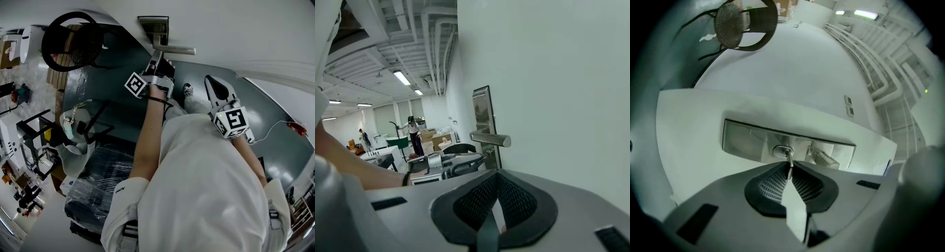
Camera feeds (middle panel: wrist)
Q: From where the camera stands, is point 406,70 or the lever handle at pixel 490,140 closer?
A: the lever handle at pixel 490,140
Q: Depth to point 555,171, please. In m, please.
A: 0.154 meters
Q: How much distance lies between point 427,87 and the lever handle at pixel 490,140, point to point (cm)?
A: 471.8 centimeters
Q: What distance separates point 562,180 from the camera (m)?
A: 0.143 meters
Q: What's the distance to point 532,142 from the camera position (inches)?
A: 7.4 inches
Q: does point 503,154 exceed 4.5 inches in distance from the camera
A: yep
